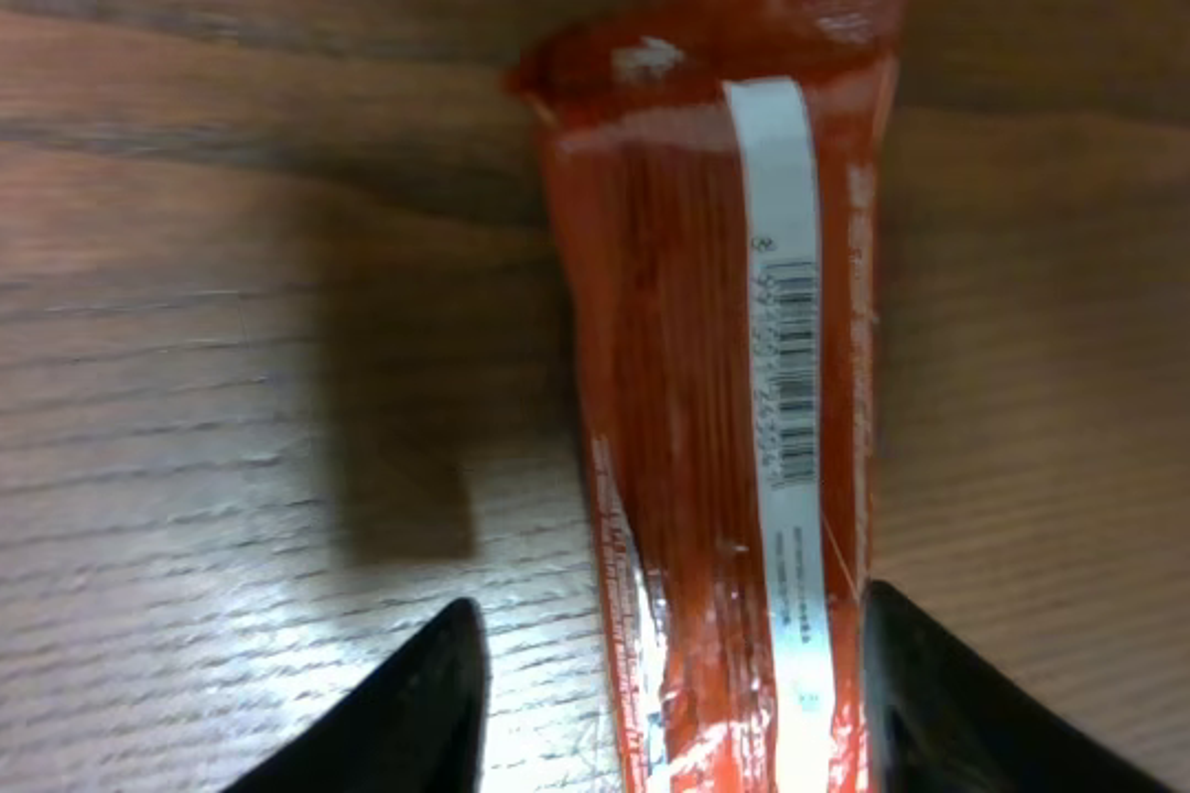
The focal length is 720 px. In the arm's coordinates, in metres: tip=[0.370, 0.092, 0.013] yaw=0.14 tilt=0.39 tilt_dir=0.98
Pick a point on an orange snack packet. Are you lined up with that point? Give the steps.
Orange snack packet: at (712, 100)
Going straight down, the gripper lands at: (638, 627)
Error right in the picture: about 0.008 m
Error up in the picture: about 0.072 m
Picture right, in the arm's axes = (cos(yaw), sin(yaw)) = (cos(0.14), sin(0.14)) = (0.990, 0.140)
Picture up, in the arm's axes = (-sin(yaw), cos(yaw)) = (-0.140, 0.990)
Move = error right * picture right + error up * picture up = 0.008 * (0.990, 0.140) + 0.072 * (-0.140, 0.990) = (-0.002, 0.072) m
Target = tip + move = (0.370, 0.092) + (-0.002, 0.072) = (0.368, 0.164) m
Distance to move = sqrt((-0.002)^2 + 0.072^2) = 0.072 m
Lined up (within 0.02 m)? 0.072 >= 0.02, so no
